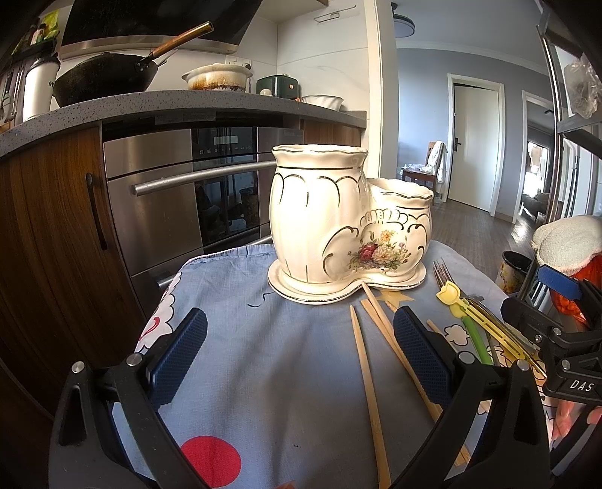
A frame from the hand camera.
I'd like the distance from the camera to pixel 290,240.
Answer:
19.5 cm
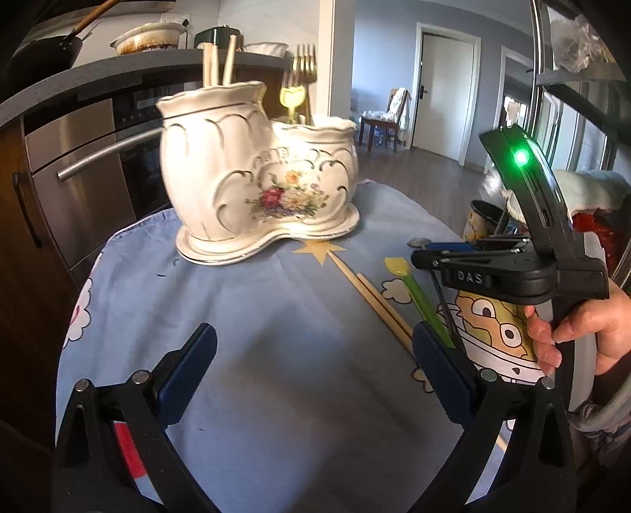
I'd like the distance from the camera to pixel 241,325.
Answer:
16.3 cm
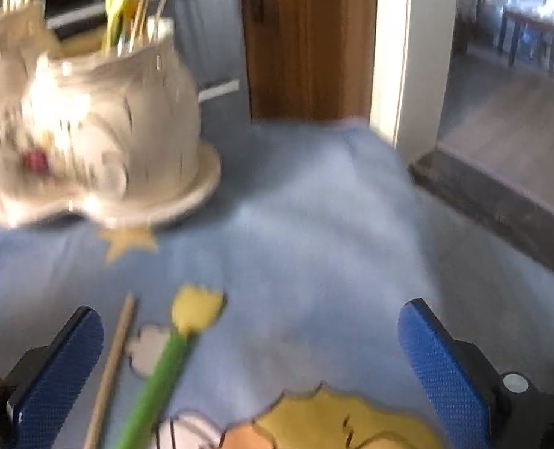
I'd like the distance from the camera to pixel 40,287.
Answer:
19.1 cm
